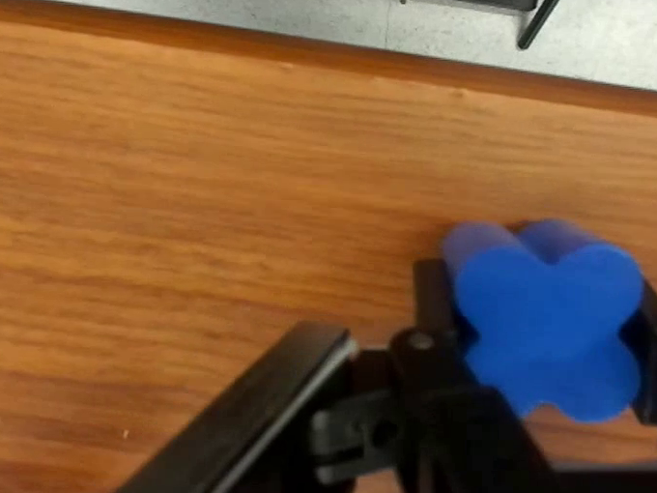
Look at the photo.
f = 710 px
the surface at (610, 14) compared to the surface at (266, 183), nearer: The surface at (266, 183)
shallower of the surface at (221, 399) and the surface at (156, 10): The surface at (221, 399)
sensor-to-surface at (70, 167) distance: 0.19 m
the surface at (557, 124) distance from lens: 0.17 m
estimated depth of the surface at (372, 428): 0.12 m
